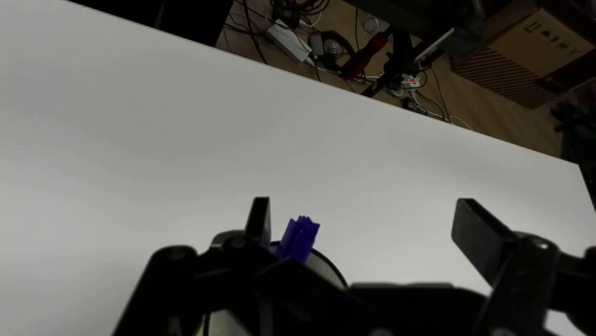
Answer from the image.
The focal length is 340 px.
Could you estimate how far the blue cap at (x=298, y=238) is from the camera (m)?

It's roughly 0.189 m from the lens.

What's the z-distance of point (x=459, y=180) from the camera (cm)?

I'd say 45.0 cm.

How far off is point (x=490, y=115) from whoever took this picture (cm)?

204.4 cm, roughly.

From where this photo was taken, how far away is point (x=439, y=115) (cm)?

178.8 cm.

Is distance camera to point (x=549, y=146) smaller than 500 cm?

Yes

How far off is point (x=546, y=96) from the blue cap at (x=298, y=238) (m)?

roughly 2.645 m

